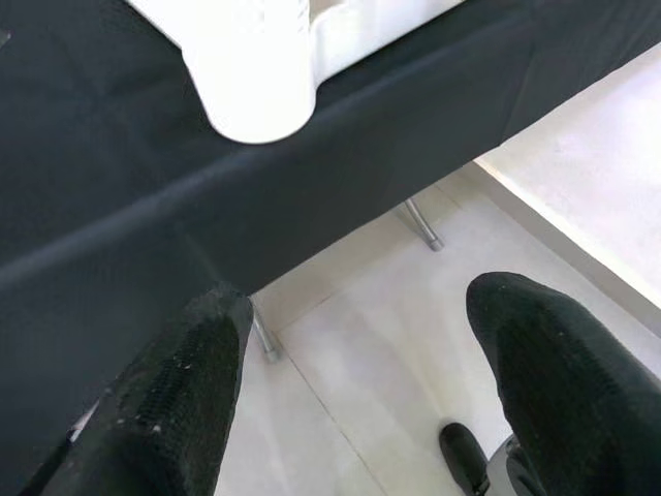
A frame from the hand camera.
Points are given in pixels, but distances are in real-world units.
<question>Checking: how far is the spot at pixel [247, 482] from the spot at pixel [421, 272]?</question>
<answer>Approximately 59 cm.</answer>
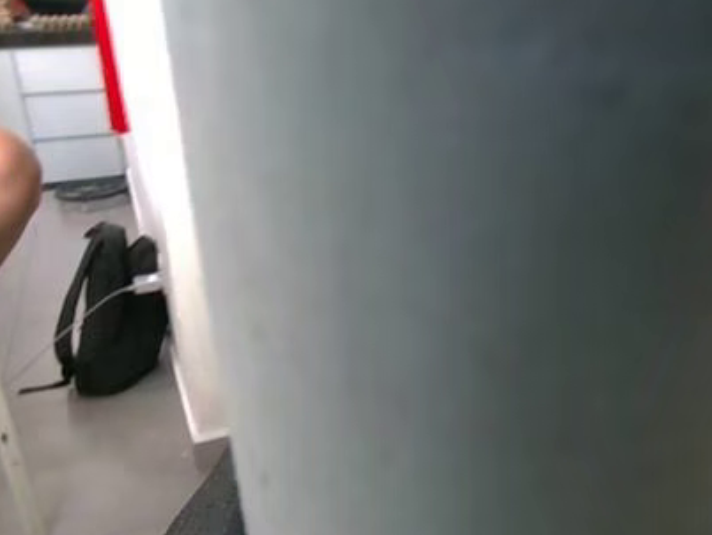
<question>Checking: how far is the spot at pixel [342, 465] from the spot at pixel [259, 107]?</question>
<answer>Approximately 3 cm.</answer>
